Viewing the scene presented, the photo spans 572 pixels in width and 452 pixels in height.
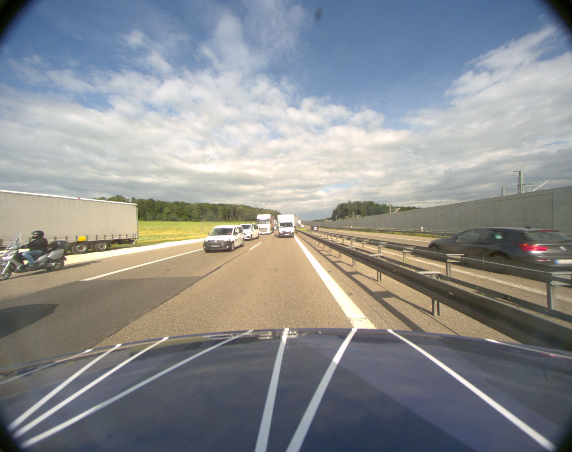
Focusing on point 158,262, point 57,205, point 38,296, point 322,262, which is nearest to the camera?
point 38,296

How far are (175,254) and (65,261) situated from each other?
5.24 m

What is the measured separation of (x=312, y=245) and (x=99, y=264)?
13.4 meters

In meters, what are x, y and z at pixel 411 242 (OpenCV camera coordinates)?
(11.56, 1.34, 18.73)

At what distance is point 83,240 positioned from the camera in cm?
1452

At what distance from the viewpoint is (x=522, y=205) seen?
69.8ft

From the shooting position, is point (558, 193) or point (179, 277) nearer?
point (179, 277)

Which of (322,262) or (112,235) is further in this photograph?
(112,235)

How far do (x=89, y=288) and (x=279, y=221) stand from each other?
21.5 meters

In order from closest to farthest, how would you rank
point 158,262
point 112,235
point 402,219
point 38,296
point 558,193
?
point 38,296 → point 158,262 → point 112,235 → point 558,193 → point 402,219

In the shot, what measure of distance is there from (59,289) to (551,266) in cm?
1328

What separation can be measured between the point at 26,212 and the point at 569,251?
23600 mm

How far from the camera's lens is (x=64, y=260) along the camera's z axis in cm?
850

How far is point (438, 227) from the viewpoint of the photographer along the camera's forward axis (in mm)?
33044

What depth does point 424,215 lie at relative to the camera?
36.1 metres

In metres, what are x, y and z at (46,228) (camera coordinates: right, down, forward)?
(-15.24, 0.00, 12.74)

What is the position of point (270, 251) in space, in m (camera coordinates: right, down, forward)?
(-1.09, 1.53, 13.46)

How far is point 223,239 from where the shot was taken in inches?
497

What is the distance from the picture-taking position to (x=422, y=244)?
675 inches

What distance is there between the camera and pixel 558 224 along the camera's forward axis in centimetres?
1849

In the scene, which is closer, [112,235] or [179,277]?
[179,277]

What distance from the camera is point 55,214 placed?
13153 mm

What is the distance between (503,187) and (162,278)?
80.1m
